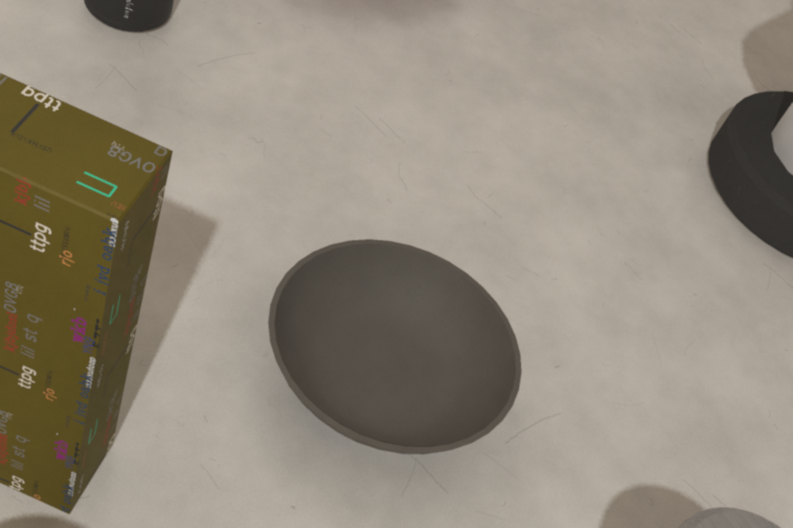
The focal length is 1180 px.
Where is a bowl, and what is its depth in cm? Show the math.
Position in the image: (394, 346)
Endpoints: (285, 274), (502, 419)
Size in the image = sqrt((502 - 285)**2 + (419 - 274)**2) = 261 px
True size ~ 12.6 cm
Depth = focal length * true size / size in the image = 1180 * 12.6 / 261 = 57.0 cm
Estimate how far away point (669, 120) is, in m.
0.806
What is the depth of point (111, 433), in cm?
50.9
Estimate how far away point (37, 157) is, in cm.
37.0
